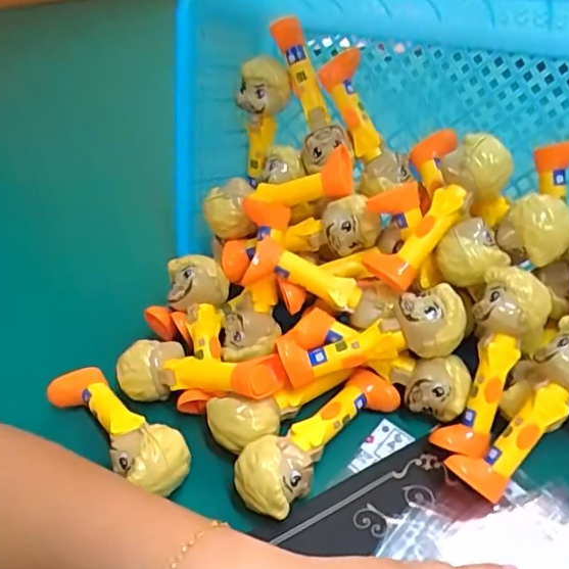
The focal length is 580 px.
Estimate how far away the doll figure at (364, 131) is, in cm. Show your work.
Edges: (339, 52), (390, 188)
Actual span ≈ 11.3 cm
Span in the image = √((390 - 339)² + (188 - 52)²) = 145 px
Depth = focal length × actual span / span in the image = 580 × 11.3 / 145 = 45.2 cm
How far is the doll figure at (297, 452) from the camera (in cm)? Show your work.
Edges: (245, 505), (379, 375)
Actual span ≈ 12.1 cm
Span in the image = √((379 - 245)² + (505 - 375)²) = 187 px
Depth = focal length × actual span / span in the image = 580 × 12.1 / 187 = 37.5 cm
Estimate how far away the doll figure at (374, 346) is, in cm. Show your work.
Edges: (278, 356), (466, 314)
Actual span ≈ 12.7 cm
Span in the image = √((466 - 278)² + (356 - 314)²) = 193 px
Depth = focal length × actual span / span in the image = 580 × 12.7 / 193 = 38.2 cm
